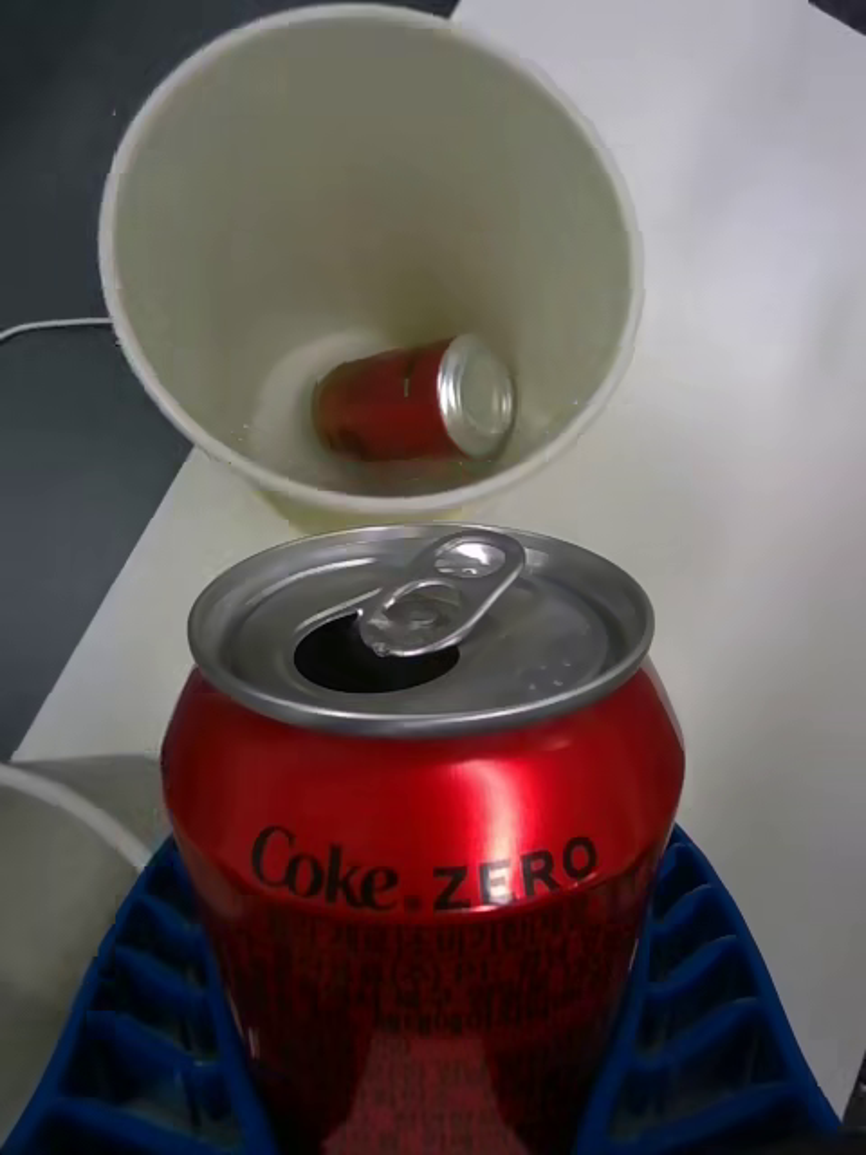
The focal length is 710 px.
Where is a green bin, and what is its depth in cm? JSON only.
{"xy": [201, 255], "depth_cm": 34.0}
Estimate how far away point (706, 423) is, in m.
0.545
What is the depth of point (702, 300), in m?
0.560
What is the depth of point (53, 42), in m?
1.345
